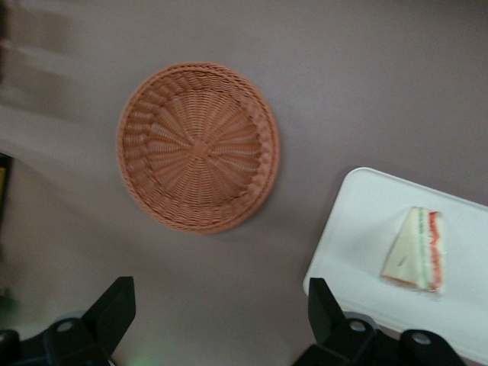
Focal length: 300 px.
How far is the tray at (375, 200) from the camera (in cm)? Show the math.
Actual size ~ 26.5 cm
Edge pixels: (393, 328), (444, 193)
Size in the image = sqrt((444 - 393)**2 + (328 - 193)**2) = 144 px
Depth = focal length * actual size / size in the image = 300 * 26.5 / 144 = 55.2 cm
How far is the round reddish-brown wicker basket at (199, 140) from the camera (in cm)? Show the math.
Actual size ~ 28.7 cm
Edge pixels: (198, 62), (198, 232)
Size in the image = 232 - 62 = 170 px
Depth = focal length * actual size / size in the image = 300 * 28.7 / 170 = 50.6 cm
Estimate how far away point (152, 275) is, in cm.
61.6
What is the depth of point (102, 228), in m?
0.62
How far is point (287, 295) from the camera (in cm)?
57.4
